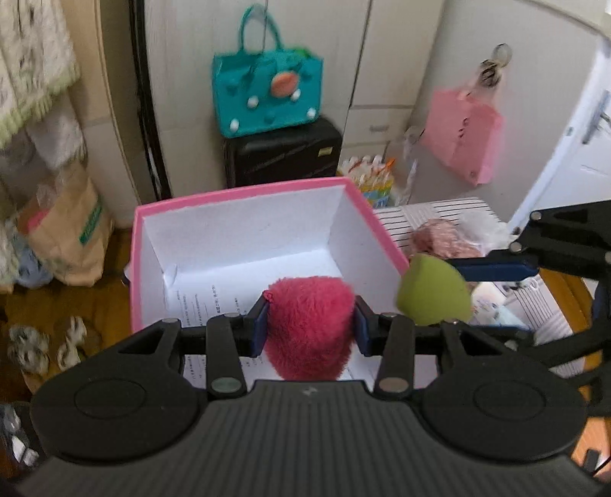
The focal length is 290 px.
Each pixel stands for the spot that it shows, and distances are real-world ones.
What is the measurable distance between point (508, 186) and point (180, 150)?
3.678ft

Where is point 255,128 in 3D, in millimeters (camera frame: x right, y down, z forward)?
(-148, -302, 751)

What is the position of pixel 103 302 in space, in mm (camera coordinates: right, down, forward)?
(-806, 259, 888)

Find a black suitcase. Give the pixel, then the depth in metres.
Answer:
(282, 155), 0.793 metres

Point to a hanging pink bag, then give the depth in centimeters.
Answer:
(464, 133), 85.2 centimeters

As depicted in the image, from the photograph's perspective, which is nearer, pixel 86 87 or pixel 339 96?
pixel 86 87

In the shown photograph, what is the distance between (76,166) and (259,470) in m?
1.054

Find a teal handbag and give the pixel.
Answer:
(267, 97)

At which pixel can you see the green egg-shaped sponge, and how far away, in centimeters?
[433, 292], 13.1 centimeters

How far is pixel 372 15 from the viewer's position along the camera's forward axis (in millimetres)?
745

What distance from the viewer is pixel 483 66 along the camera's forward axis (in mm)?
701

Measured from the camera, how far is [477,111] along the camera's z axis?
0.771 meters

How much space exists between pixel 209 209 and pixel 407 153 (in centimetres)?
112.4

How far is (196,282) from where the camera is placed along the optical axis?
29.6 centimetres

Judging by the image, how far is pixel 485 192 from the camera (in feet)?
2.920

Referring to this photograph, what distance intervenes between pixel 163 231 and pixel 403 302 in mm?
217

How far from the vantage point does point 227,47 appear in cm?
68.2

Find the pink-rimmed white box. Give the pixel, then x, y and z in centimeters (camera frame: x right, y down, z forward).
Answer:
(244,198), at (-5.9, -3.4, 25.7)

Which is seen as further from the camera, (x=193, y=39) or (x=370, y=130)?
(x=370, y=130)

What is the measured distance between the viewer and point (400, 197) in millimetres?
1305

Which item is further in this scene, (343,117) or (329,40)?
(343,117)

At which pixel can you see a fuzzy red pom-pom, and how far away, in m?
(309,325), 0.126 m

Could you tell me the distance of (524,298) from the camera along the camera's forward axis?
34.6cm
